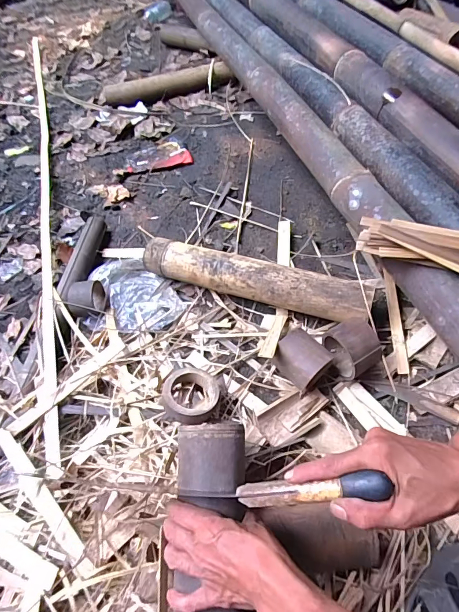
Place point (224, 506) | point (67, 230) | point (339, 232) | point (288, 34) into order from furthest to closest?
point (288, 34)
point (67, 230)
point (339, 232)
point (224, 506)

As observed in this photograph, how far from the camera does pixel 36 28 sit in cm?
170.2

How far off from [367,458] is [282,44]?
1.093m

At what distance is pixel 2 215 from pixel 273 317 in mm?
752

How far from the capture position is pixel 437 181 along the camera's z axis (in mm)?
643

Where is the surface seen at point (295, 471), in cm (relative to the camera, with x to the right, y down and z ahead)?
(6.0, 14.9, 33.9)

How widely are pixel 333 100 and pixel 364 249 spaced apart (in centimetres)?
45.1

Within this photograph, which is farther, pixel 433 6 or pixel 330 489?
pixel 433 6

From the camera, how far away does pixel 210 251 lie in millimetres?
711

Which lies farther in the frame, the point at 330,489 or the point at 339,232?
the point at 339,232

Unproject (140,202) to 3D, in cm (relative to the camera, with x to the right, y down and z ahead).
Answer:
(-22.2, -25.9, 92.2)

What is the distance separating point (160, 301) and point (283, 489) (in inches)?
18.63

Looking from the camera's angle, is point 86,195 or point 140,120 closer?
point 86,195

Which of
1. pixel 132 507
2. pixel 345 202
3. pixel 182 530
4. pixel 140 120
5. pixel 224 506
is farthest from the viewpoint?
pixel 140 120

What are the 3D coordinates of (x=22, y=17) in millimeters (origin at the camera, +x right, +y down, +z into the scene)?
(-997, -1394, 1760)

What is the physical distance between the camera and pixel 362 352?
0.564m

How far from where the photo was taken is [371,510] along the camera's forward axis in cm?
30.0

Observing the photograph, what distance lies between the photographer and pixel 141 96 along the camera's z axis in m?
1.156

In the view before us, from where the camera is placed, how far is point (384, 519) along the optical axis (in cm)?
29.9

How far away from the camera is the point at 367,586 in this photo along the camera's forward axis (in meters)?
0.462

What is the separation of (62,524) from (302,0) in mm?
1406

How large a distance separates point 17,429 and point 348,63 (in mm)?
988

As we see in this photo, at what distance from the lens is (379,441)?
1.058ft
